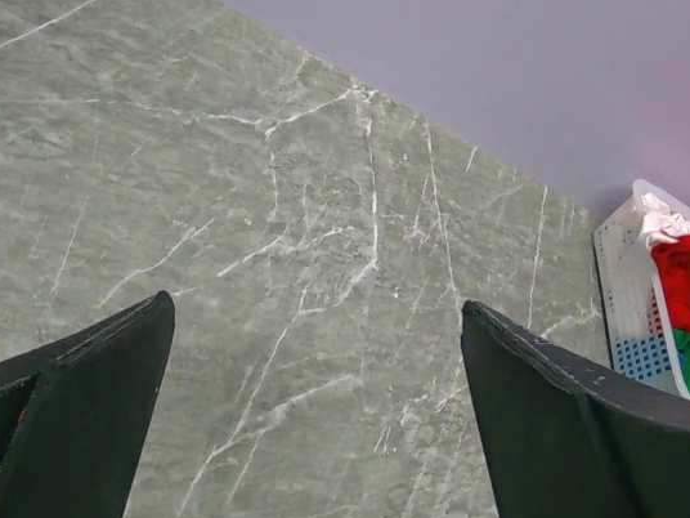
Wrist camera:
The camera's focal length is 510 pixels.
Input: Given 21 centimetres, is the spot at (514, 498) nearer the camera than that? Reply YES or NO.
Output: YES
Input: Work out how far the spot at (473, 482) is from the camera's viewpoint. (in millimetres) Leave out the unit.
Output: 507
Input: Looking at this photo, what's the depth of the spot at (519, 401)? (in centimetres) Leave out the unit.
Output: 10.4
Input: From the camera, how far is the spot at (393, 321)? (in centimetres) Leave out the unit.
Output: 53.4
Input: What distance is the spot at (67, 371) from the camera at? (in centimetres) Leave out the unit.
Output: 9.1
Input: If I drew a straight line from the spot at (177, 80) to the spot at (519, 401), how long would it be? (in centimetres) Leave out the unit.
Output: 50.3
